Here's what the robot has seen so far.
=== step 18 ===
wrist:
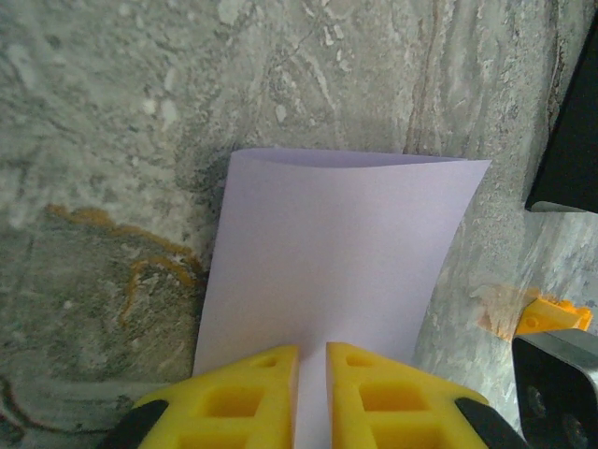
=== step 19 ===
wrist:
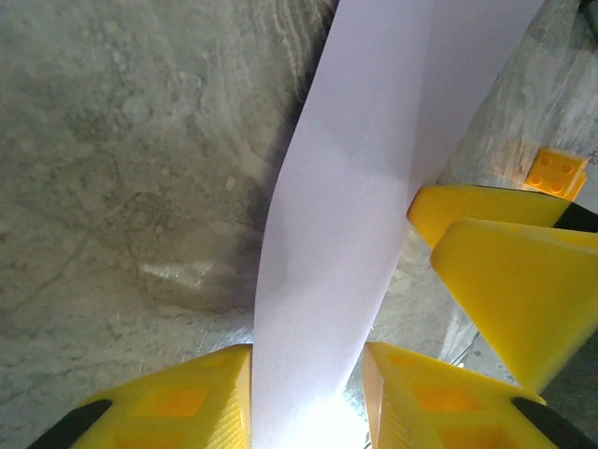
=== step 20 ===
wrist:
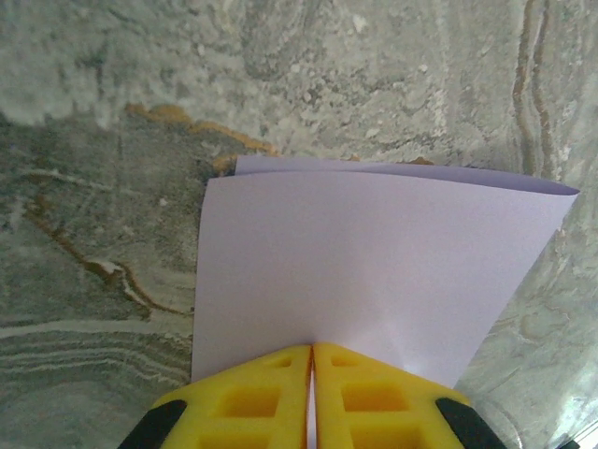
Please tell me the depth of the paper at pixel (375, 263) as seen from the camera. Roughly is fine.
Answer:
roughly 8 centimetres
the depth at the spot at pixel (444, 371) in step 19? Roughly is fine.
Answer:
roughly 7 centimetres
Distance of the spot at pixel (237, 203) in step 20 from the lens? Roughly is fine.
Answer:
roughly 6 centimetres
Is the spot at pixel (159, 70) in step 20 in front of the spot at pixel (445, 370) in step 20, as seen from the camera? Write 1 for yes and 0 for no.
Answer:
1
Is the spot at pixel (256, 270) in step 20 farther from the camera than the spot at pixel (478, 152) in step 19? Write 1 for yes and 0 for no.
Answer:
0
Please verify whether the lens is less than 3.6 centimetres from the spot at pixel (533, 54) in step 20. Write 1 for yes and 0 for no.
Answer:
0
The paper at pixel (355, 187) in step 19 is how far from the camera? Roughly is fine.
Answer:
roughly 11 centimetres
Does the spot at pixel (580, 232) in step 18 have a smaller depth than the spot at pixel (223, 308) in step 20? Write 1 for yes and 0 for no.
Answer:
0
